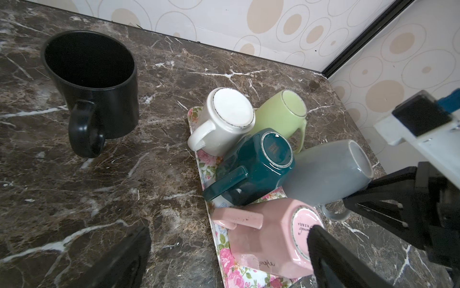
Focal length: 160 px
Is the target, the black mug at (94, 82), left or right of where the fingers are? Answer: Left.
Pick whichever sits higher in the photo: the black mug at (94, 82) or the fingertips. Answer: The black mug at (94, 82).
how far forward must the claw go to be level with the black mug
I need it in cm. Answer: Approximately 17.8 centimetres.
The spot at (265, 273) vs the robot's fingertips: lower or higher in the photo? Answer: Lower.
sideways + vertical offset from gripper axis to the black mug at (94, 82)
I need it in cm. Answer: 18.3 centimetres left, then 5.9 centimetres up.
